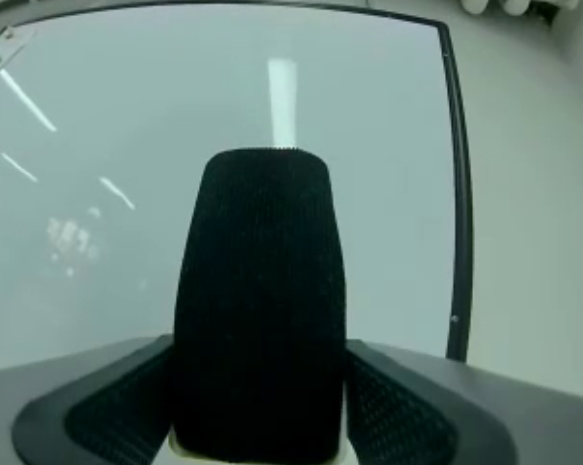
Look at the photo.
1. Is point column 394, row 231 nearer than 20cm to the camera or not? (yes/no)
No.
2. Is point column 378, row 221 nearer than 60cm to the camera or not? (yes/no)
Yes.
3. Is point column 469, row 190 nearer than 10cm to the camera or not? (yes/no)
No.
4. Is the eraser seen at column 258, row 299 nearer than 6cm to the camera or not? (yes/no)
No.
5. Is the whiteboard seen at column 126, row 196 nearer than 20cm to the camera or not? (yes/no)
No.
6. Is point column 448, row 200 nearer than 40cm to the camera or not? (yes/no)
Yes.
